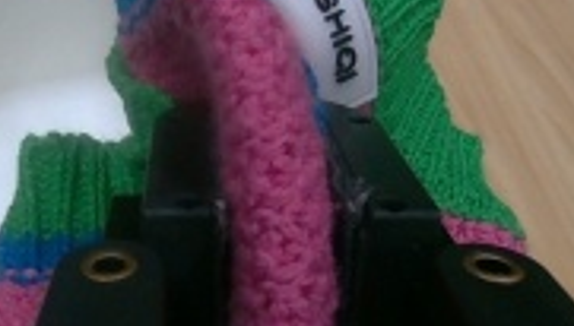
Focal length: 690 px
Where along the depth axis is the knitted sock @ x=242, y=115, counting from the camera (mm)? 86 millimeters
How far from the camera would you say the spot at x=264, y=223 is (mm)? 80 millimeters
How far is the knitted sock @ x=242, y=115 from the spot at x=141, y=254 (mm)? 23 millimeters
What's the 3D distance the spot at x=210, y=49 to the spot at x=363, y=131 (mm)? 24 millimeters
The spot at x=141, y=254: less than 50 millimeters from camera? True or false? false
